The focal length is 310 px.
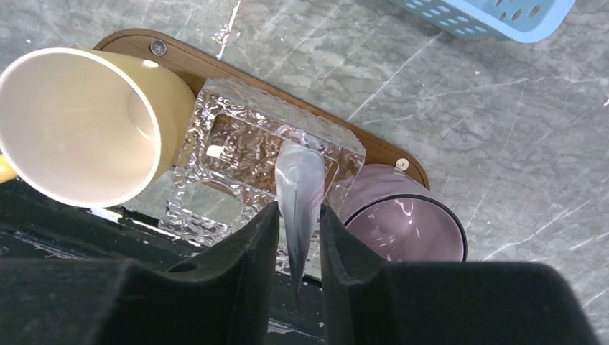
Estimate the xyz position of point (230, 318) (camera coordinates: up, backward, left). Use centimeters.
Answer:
(-3.0, -6.4, 1.7)

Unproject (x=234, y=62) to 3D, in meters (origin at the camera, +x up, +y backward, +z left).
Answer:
(0.093, -0.267, 0.065)

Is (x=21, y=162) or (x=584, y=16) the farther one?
(x=584, y=16)

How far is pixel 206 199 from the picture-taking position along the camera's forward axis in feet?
0.62

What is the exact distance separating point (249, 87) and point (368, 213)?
0.482 feet

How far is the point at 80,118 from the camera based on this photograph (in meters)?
0.19

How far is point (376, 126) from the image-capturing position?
0.29 m

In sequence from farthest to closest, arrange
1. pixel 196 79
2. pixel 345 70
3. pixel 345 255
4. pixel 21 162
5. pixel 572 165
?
pixel 572 165 → pixel 345 70 → pixel 196 79 → pixel 21 162 → pixel 345 255

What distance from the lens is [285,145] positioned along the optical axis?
0.17 meters

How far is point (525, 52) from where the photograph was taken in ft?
0.89

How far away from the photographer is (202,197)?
0.622ft

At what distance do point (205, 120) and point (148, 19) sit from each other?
0.15 metres

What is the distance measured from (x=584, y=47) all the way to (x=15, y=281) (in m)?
0.38

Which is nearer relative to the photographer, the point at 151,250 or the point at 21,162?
the point at 21,162

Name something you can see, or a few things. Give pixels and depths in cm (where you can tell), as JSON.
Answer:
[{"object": "white tube", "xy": [300, 183], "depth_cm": 14.3}, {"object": "cream cup", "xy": [78, 122], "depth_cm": 19.2}, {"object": "purple cup", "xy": [402, 215], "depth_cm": 27.7}, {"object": "clear holder", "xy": [236, 151]}]

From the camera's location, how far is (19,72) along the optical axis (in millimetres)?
145

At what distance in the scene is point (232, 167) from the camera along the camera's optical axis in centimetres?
18.5

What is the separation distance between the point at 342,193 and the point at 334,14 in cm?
15.9
